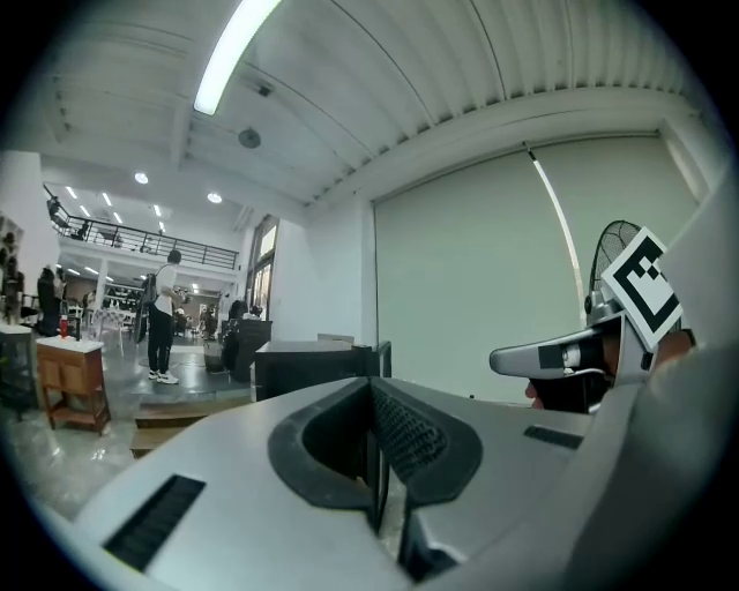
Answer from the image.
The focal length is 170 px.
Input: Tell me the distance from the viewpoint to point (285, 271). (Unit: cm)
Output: 296.1
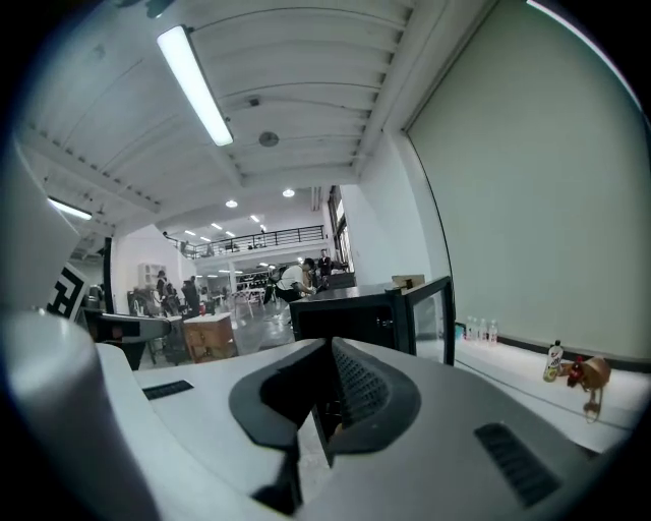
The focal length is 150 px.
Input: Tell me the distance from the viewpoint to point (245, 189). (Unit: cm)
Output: 234.0
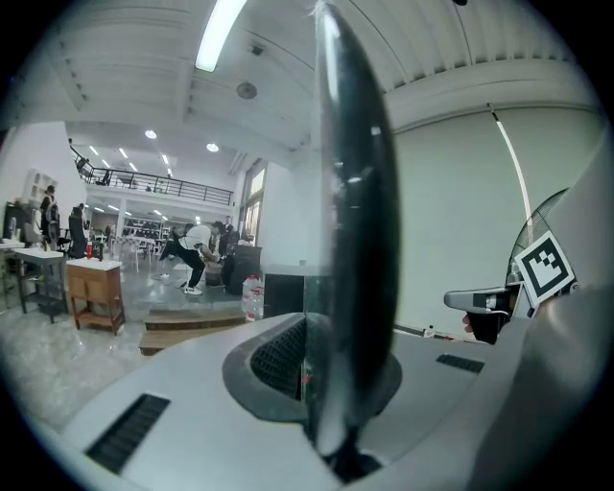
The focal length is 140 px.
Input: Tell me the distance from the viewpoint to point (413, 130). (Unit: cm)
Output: 126.1
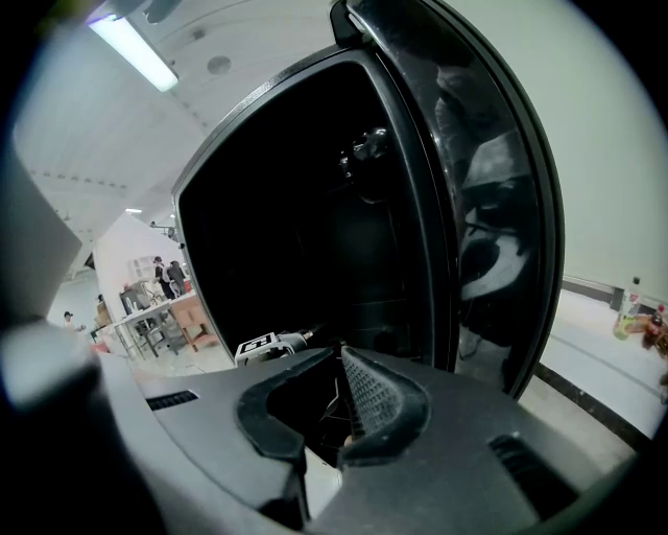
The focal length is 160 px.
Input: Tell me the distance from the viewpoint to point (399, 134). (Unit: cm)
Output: 8.4
